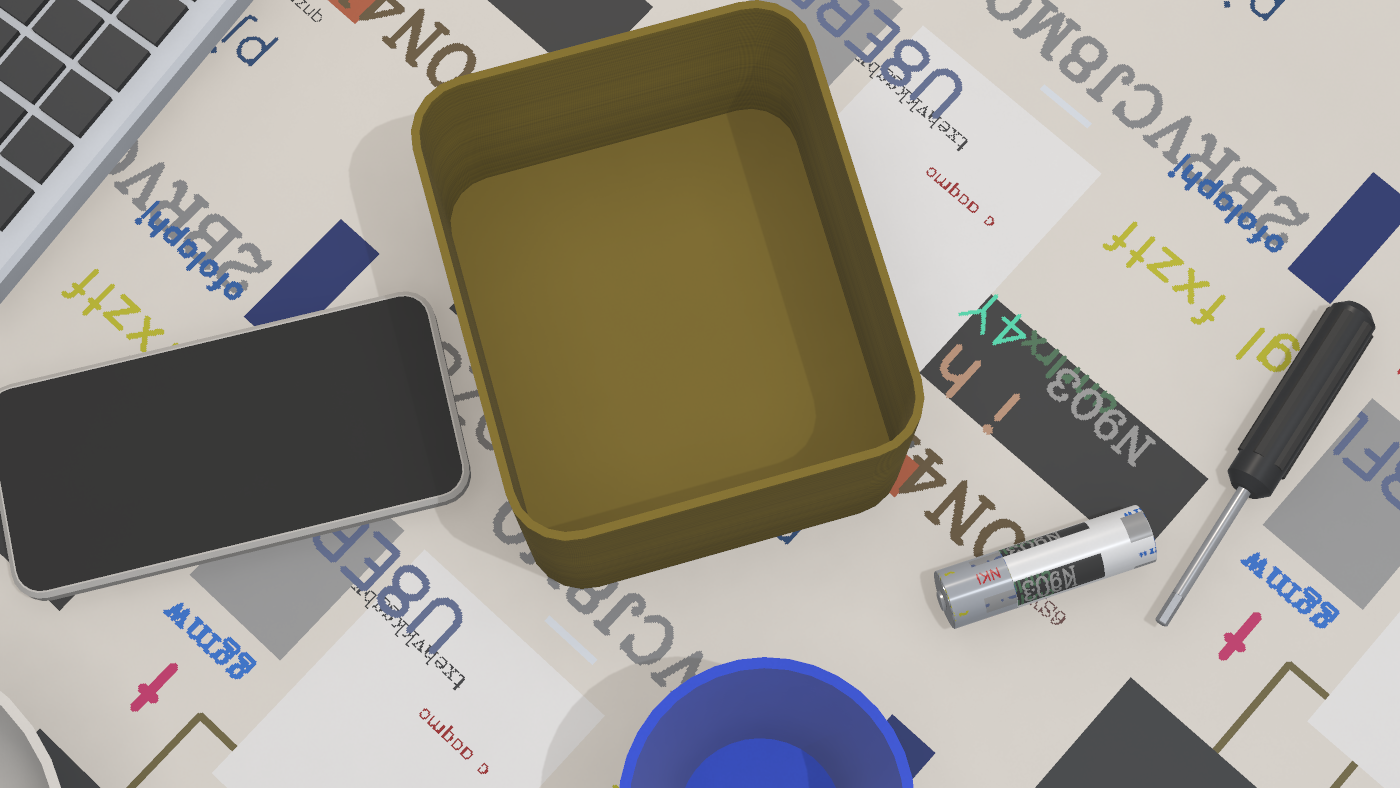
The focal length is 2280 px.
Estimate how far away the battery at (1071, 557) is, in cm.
68.5
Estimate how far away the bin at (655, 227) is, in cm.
67.1
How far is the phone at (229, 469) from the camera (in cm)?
71.8
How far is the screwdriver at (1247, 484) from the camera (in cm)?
70.8
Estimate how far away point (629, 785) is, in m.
0.607
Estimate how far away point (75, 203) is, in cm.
72.1
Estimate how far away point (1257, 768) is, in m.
0.684
